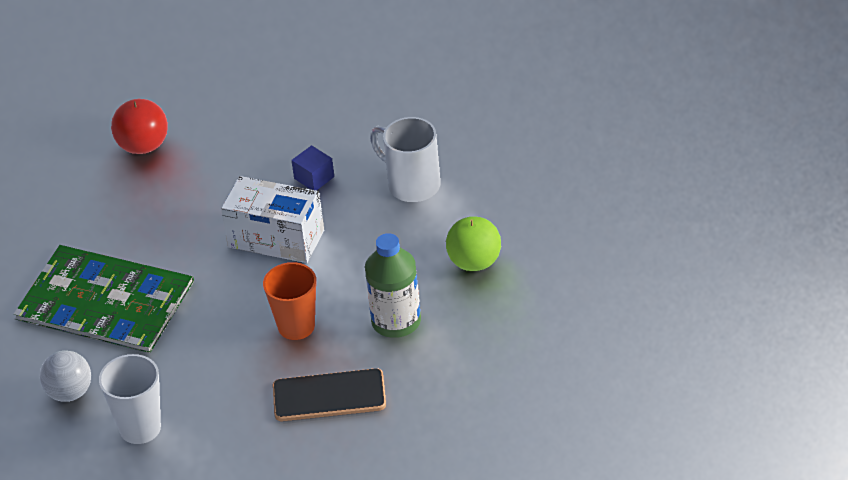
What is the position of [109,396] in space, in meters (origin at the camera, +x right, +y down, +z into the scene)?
(-0.396, 0.197, 3.367)

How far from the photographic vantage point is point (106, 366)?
11.156 ft

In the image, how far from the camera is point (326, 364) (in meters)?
3.513

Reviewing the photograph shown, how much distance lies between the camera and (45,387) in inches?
136.43

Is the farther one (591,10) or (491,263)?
(591,10)

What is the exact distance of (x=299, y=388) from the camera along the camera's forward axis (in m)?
3.475

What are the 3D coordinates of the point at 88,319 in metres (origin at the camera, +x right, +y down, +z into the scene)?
(-0.450, 0.107, 3.587)

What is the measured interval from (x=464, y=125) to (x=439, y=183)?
0.130 meters

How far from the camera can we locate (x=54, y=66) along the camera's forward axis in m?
3.978

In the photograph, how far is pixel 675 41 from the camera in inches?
154.35

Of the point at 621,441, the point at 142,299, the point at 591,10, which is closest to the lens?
the point at 621,441

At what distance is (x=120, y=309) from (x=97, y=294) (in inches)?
1.79

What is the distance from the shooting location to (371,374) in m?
3.483

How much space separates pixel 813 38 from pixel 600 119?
0.352 m

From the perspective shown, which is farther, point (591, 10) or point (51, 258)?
point (591, 10)

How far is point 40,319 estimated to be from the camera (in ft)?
11.788

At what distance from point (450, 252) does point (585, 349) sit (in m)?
0.234

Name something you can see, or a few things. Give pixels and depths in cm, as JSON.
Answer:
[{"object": "book", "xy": [104, 298], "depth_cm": 361.3}]
